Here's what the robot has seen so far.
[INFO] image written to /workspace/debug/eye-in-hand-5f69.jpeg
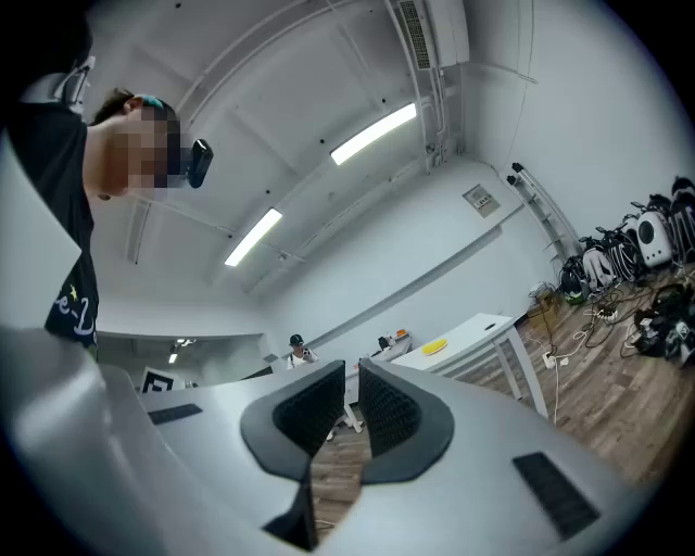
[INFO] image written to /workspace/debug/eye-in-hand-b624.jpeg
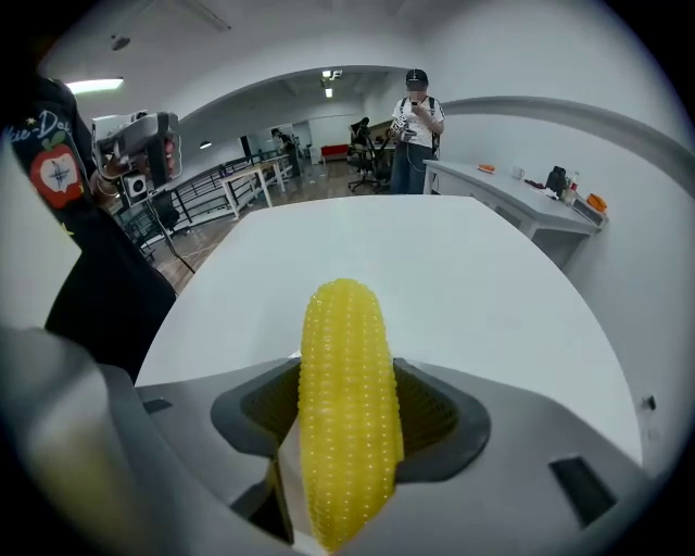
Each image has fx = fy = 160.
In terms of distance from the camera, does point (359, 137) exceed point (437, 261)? yep
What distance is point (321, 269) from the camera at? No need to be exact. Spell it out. twenty-five centimetres
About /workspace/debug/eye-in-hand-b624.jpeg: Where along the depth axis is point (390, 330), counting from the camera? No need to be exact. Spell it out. seventeen centimetres
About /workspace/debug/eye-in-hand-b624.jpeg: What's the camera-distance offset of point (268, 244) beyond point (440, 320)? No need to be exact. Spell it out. fifteen centimetres
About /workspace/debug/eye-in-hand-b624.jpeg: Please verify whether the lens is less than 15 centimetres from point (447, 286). nope
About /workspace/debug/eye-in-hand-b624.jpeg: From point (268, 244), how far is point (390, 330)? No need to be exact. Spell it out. twenty-nine centimetres
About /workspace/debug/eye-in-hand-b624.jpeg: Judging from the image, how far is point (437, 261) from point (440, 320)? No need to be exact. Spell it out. eleven centimetres
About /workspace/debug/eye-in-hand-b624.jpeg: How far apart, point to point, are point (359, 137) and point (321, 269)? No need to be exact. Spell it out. four hundred thirty centimetres
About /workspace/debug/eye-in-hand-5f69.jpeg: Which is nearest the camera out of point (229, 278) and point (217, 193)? point (217, 193)
